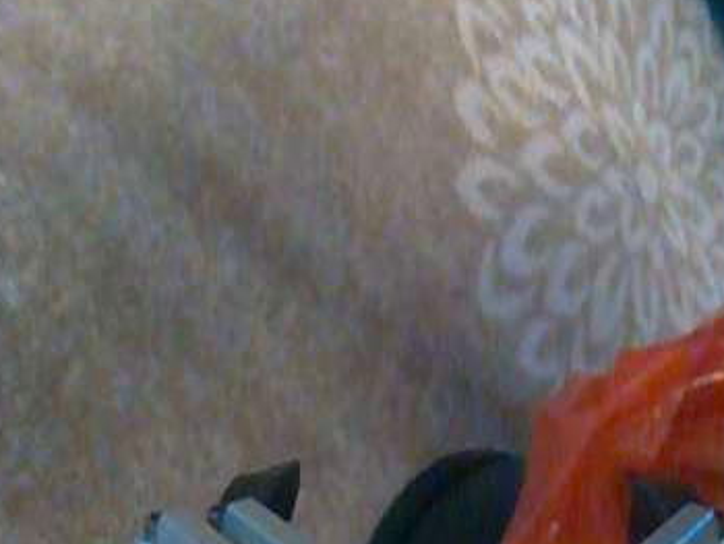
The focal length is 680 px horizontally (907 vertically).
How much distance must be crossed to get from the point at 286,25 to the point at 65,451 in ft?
0.671

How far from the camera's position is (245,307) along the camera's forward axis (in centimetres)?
34.6

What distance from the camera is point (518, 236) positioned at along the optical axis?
46.0 cm

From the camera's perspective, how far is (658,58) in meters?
0.591

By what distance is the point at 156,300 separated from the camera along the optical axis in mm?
324

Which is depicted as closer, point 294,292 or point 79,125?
point 79,125

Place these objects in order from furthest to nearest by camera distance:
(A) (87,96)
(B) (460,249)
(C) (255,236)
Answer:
(B) (460,249) → (C) (255,236) → (A) (87,96)

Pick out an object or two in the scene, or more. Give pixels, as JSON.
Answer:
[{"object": "black trash bin", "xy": [447, 511]}]

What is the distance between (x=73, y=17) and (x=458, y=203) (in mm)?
233

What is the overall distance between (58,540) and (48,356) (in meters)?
0.057

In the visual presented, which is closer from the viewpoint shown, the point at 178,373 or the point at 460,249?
the point at 178,373

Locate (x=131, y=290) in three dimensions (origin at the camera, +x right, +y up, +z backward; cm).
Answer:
(-10.5, -0.6, -31.8)

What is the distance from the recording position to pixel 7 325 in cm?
28.9

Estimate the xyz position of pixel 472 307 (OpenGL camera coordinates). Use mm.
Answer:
(72, -17, -428)

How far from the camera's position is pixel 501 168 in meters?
0.461

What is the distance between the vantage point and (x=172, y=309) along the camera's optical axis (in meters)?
0.327

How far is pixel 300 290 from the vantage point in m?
0.365

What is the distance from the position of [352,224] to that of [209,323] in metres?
0.096
